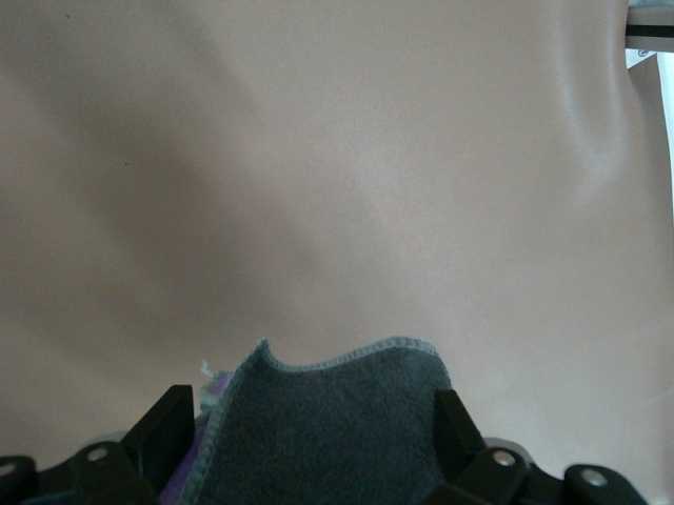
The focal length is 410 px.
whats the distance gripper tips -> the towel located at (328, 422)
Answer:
Approximately 0.7 cm.
